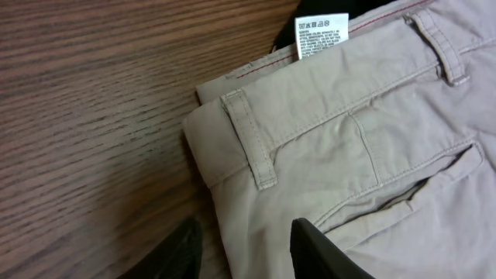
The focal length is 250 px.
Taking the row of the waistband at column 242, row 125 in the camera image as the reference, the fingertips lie below it.
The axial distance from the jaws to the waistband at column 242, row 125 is 6 centimeters.
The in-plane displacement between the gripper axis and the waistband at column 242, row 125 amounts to 0 centimeters to the left and 2 centimeters up.
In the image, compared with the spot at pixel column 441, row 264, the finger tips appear higher.
